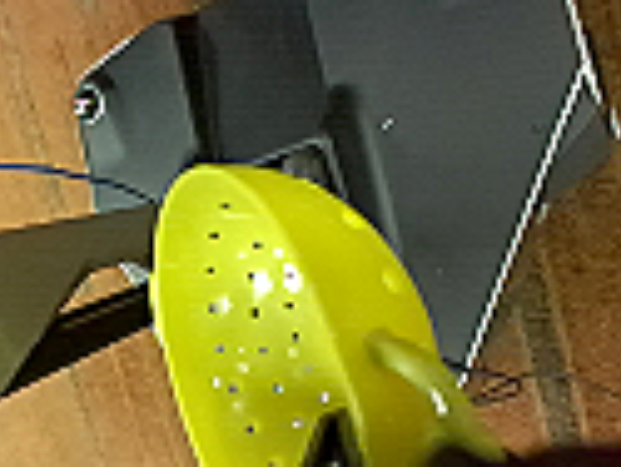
The spot at pixel (17, 131) and the yellow colander at (280, 325): which of them is farther from the lens? Reply in plain English. -> I think the spot at pixel (17, 131).
I want to know how far the yellow colander at (280, 325) is from the spot at pixel (126, 315). Reply in plain English. -> It comes to 11.4 centimeters.
how far away is the spot at pixel (166, 171) from the spot at pixel (235, 375)
Reply in plain English. -> Roughly 45.8 centimeters.
